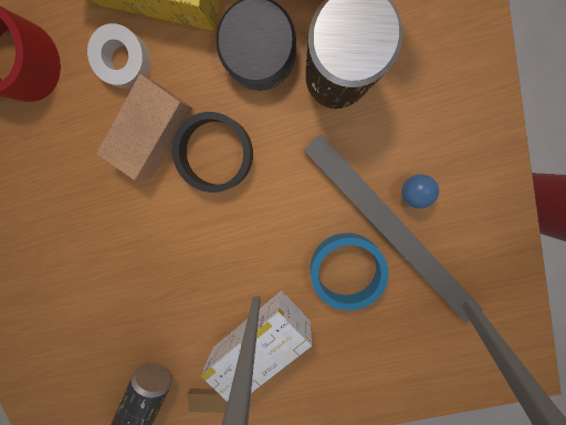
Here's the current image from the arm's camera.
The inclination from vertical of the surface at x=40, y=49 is 0 deg.
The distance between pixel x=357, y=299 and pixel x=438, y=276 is 102 millimetres.
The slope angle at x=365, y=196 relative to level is 0 deg.
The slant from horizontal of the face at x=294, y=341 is 0 deg.
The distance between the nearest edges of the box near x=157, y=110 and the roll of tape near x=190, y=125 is 6 millimetres.
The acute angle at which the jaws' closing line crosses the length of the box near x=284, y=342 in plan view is 44 deg.
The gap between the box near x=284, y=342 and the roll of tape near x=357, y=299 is 38 millimetres.
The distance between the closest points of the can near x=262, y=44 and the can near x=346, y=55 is 14 millimetres.
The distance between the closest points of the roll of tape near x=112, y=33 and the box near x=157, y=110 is 14 millimetres.
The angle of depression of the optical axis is 79 deg.
